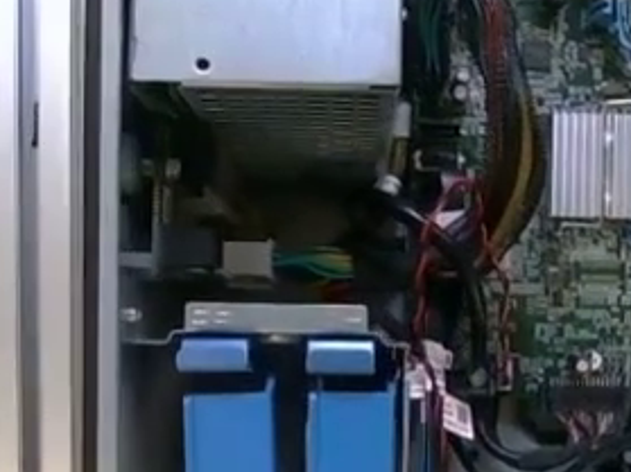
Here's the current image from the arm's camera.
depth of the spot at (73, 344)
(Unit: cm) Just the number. 36.8
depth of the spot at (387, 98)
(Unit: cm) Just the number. 22.4
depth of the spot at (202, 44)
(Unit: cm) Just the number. 21.7
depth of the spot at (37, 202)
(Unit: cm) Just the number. 37.5
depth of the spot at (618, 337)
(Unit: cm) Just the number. 35.0
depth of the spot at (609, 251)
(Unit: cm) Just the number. 35.3
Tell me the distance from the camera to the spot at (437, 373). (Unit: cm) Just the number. 30.2
